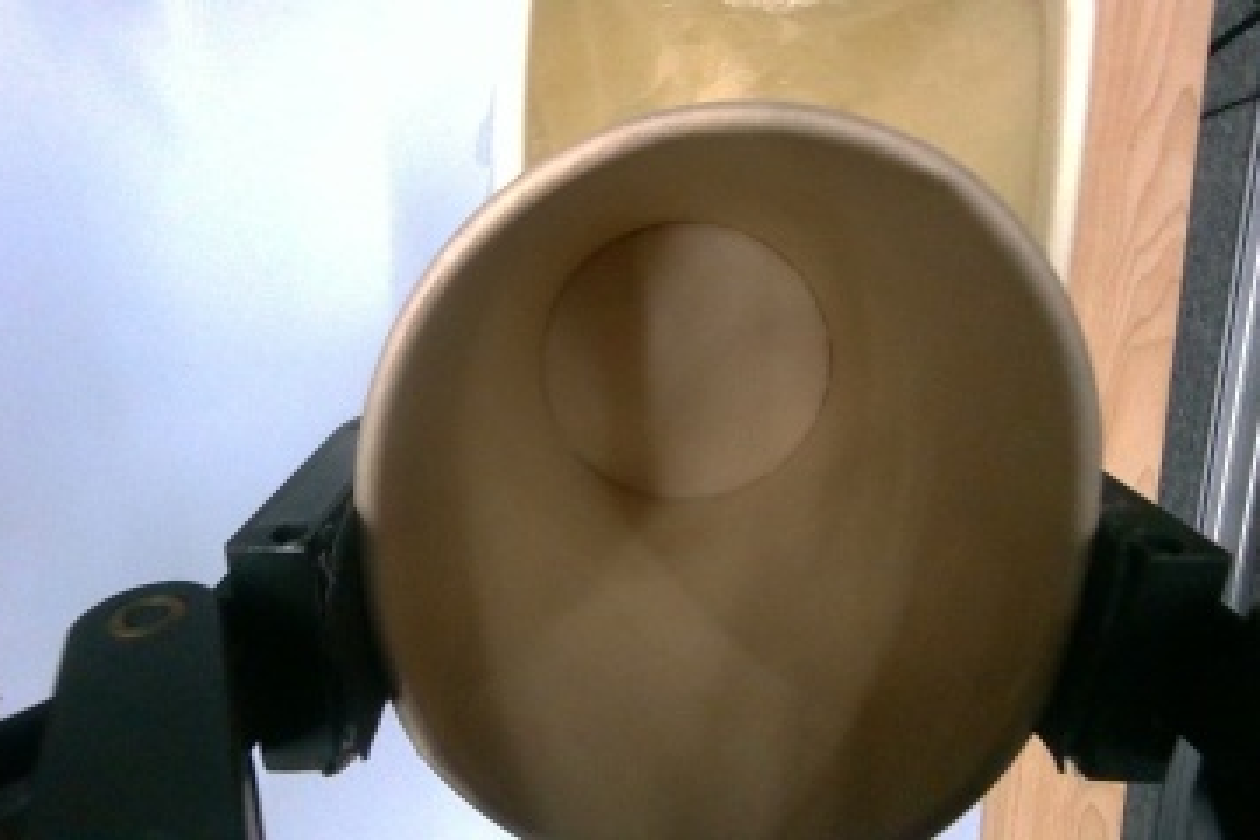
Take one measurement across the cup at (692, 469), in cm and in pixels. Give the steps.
True span ≈ 7.2 cm
Endpoints: (358, 469), (1097, 469)
Span in the image = 1097 - 358 = 739 px
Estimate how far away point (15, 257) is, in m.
0.332
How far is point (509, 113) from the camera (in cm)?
19.7
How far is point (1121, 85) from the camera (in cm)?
36.6
